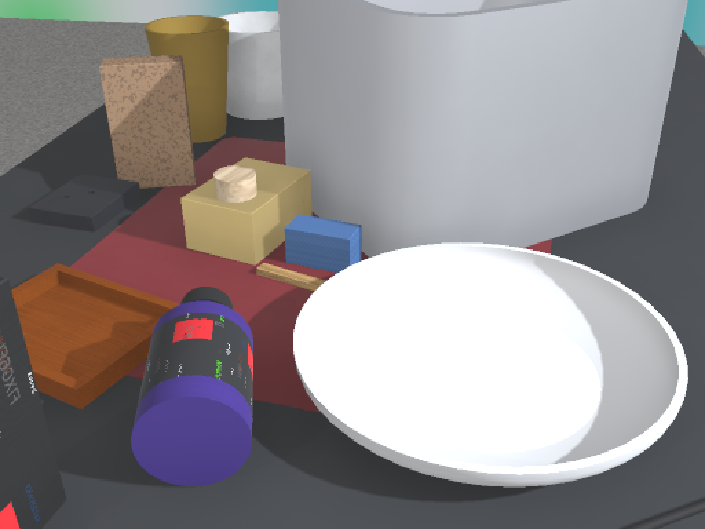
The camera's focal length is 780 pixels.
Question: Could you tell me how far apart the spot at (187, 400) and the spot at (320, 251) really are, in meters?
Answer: 0.21

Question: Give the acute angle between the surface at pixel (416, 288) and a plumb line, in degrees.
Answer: 67

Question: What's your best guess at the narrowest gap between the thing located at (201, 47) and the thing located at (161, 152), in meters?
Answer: 0.07

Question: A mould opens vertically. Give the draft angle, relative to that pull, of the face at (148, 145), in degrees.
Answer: 0

